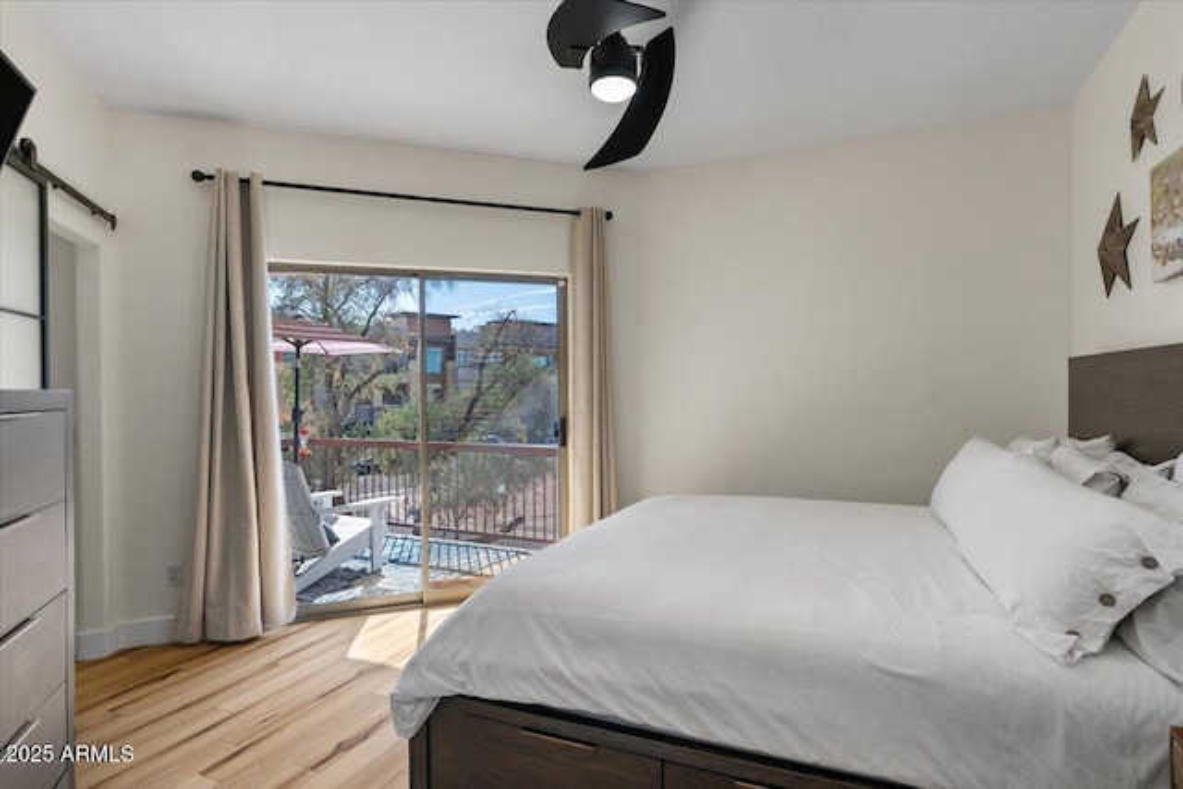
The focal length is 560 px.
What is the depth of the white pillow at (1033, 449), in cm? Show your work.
Opposite edges: (1007, 444), (1050, 459)
Actual size ≈ 17.1 cm
Apparent size = sqrt((1050 - 1007)^2 + (459 - 444)^2) = 46 px
Depth = focal length * actual size / apparent size = 560 * 17.1 / 46 = 208.2 cm
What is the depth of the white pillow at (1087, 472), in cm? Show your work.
Opposite edges: (1051, 451), (1122, 491)
Actual size ≈ 24.4 cm
Apparent size = sqrt((1122 - 1051)^2 + (491 - 451)^2) = 81 px
Depth = focal length * actual size / apparent size = 560 * 24.4 / 81 = 168.7 cm
